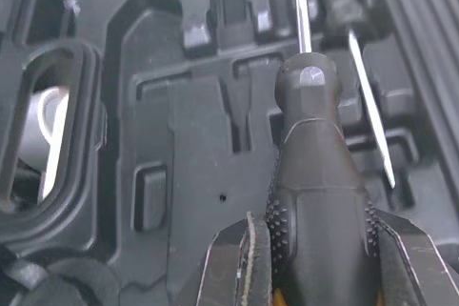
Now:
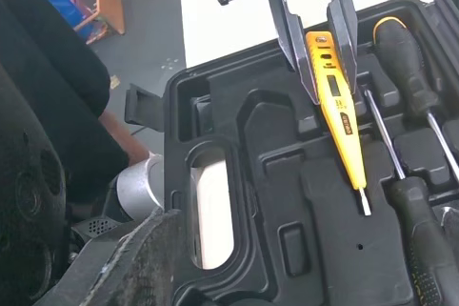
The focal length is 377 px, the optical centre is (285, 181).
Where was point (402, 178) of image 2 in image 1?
hidden
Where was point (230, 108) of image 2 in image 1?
[103, 9]
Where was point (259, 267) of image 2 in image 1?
[88, 215]
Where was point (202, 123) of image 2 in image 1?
[70, 29]
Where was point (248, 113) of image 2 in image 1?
[126, 20]
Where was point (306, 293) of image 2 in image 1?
[149, 255]
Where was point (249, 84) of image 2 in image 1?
out of view
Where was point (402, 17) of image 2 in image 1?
out of view
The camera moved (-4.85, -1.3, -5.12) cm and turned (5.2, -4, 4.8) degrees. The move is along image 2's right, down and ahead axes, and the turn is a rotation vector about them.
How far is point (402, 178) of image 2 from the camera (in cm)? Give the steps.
Match in image 1: hidden, so can't triangulate
Depth ≈ 20.1 cm
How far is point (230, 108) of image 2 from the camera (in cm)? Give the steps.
Match in image 1: (103, 9)
Lens distortion: small
With the camera's turn undone = (103, 9) rotated by (-5.2, 4, -4.8) degrees = (129, 67)
Parallax in x = 129 − 230 = -101 px
Pixels from centre = 129 − 285 = -156 px
Depth = (focal length × move right − pixels from centre × move ahead) ÷ parallax = (377 × (-4.85) − (-156) × (-5.12)) ÷ (-101) = (-1828.45 − 798.72) ÷ (-101) = -2627.17 ÷ (-101) = 26.0 cm
